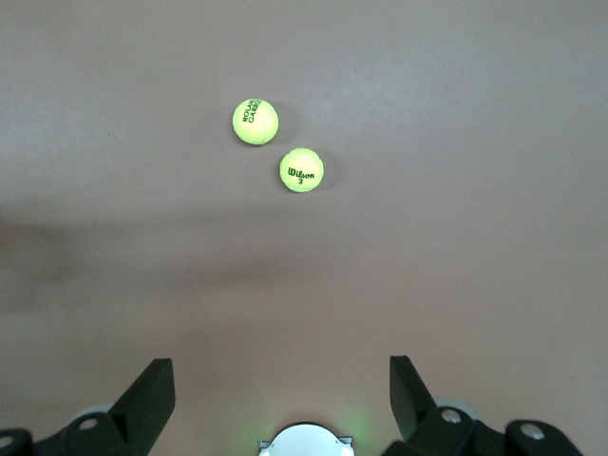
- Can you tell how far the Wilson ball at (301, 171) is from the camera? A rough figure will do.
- The camera is 55 cm from the Wilson ball at (301, 171).
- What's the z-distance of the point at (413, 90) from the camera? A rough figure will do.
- Looks like 58 cm.
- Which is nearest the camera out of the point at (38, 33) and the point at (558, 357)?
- The point at (38, 33) sits closer.
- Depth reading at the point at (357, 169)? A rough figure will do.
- Its depth is about 61 cm.
